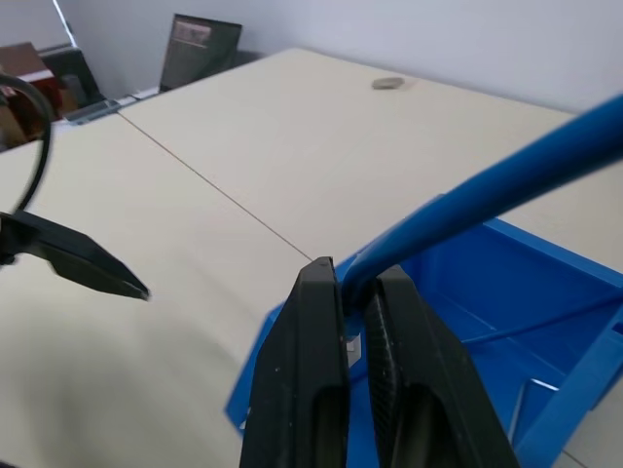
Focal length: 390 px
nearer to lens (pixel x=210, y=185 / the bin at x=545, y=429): the bin at x=545, y=429
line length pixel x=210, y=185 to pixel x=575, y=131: 42.9 centimeters
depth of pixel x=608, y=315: 18.2 centimeters
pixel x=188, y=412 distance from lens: 24.2 centimeters
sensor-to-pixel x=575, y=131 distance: 4.4 centimeters
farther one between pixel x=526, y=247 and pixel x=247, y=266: pixel x=247, y=266
